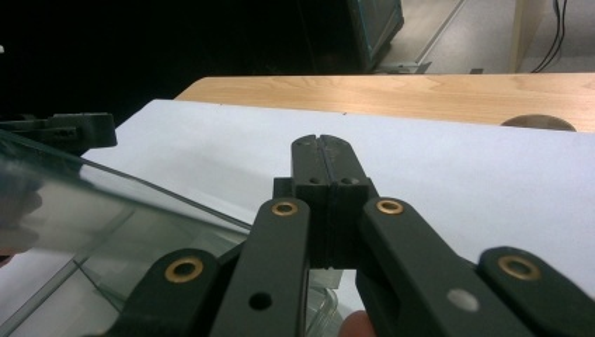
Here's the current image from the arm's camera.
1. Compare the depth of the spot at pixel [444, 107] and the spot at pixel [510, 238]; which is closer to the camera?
the spot at pixel [510, 238]
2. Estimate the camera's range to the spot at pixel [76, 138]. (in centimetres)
approx. 21.4 cm
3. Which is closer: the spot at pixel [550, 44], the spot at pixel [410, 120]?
the spot at pixel [410, 120]
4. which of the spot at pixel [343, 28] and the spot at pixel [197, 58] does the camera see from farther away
the spot at pixel [343, 28]
